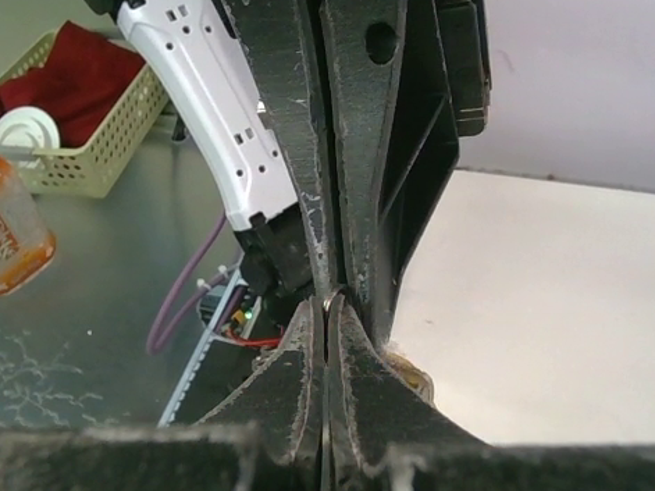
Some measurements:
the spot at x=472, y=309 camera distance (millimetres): 596
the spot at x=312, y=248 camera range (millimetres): 156
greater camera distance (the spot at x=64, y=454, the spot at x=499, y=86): spot at x=499, y=86
